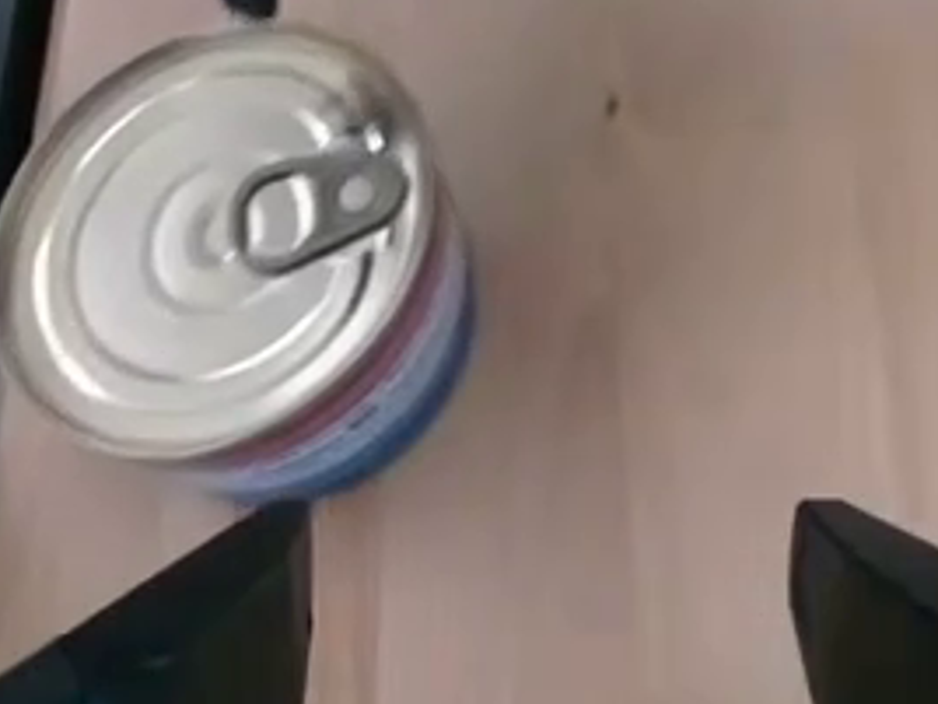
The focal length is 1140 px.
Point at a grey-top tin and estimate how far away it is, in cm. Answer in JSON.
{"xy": [197, 292], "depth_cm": 19.3}
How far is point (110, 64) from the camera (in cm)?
28.0
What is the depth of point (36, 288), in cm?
20.1
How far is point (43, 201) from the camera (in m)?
0.20
